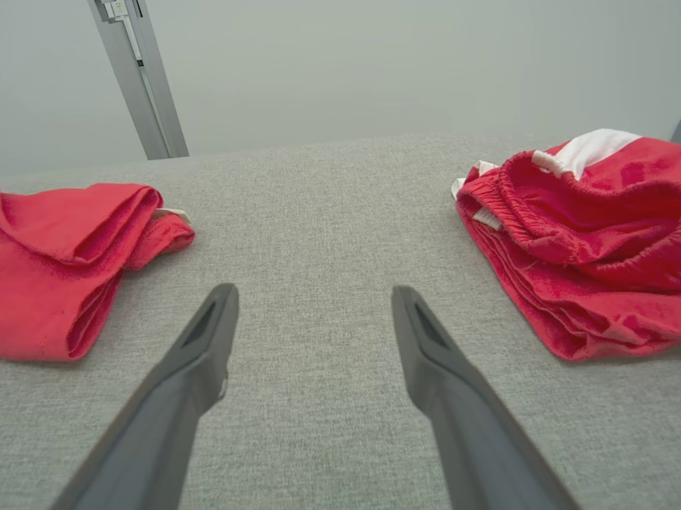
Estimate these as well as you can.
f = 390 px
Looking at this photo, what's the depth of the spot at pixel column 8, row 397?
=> 0.164 metres
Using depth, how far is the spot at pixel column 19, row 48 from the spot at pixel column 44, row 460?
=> 0.676 metres
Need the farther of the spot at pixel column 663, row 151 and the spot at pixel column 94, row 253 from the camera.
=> the spot at pixel column 663, row 151
